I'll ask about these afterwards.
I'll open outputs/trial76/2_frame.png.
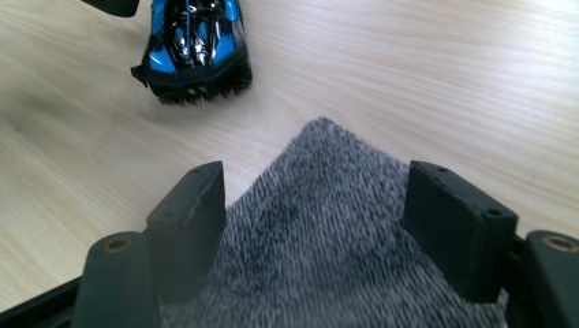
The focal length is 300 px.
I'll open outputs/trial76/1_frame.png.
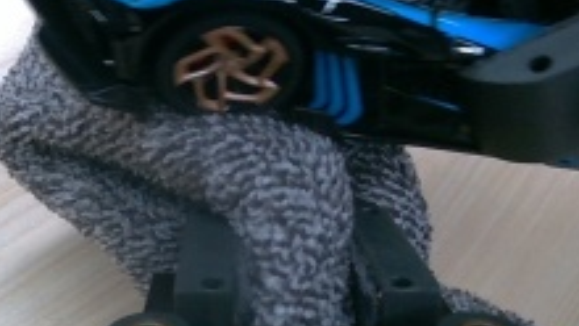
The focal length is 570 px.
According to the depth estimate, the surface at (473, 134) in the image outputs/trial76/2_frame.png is 16.4 cm from the camera.
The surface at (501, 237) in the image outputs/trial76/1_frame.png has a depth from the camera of 22.4 cm.
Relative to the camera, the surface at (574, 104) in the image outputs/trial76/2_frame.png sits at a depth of 16.8 cm.
